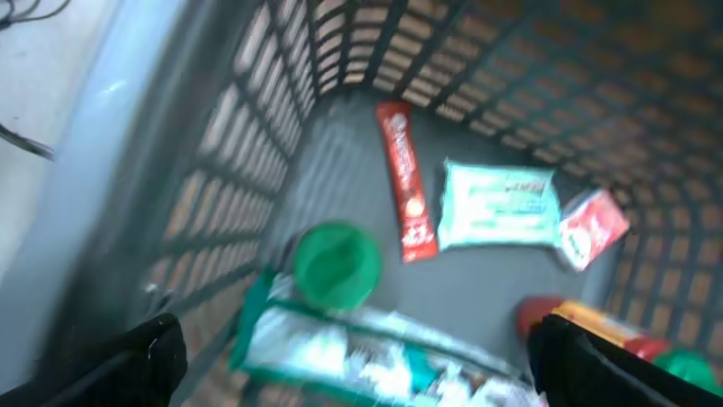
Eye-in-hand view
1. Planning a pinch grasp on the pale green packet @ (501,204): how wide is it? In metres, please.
0.07
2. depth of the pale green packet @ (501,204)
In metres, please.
0.36
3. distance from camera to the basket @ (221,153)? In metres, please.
0.17
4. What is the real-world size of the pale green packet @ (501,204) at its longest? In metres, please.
0.12
